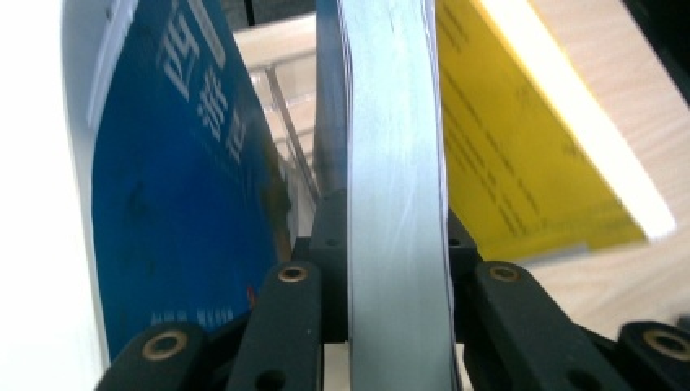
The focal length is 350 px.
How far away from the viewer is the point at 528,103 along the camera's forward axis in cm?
11.9

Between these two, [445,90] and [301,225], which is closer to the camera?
[445,90]

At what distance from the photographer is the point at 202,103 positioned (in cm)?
13.6

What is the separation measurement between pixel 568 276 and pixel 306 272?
34.2cm

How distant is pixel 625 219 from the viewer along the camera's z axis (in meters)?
0.109

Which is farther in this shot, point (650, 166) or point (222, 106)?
point (650, 166)

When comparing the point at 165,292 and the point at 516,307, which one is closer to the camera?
the point at 516,307

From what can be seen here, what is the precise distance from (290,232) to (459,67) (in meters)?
0.194

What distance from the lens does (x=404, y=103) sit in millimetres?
76

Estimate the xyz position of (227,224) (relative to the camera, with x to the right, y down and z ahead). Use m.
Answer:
(-0.052, 0.012, 0.156)

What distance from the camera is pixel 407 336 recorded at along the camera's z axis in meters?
0.067

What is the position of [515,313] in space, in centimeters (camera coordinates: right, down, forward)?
(2.9, 2.0, 6.1)

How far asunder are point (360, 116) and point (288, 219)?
227 millimetres

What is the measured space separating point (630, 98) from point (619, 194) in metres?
0.377

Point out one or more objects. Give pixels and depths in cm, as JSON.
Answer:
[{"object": "yellow book", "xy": [523, 147], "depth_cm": 12.8}, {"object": "blue book", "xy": [179, 202], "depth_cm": 11.5}]

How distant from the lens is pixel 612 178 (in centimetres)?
10.8

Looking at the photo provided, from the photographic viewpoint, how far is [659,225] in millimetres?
107

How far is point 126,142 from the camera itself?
89 mm
